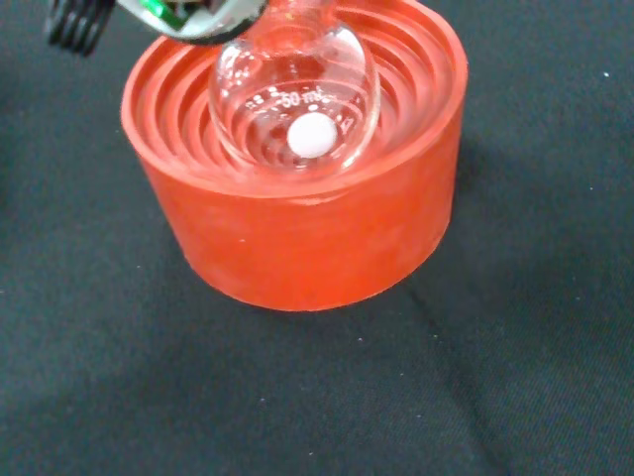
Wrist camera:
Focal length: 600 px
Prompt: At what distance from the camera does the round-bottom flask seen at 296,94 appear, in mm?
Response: 156

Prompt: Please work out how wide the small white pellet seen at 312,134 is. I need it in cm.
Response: 1.3

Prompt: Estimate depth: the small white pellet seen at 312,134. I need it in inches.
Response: 6.1

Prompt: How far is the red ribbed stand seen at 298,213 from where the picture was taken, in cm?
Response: 14.5

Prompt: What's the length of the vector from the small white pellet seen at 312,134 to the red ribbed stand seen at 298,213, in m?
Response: 0.024

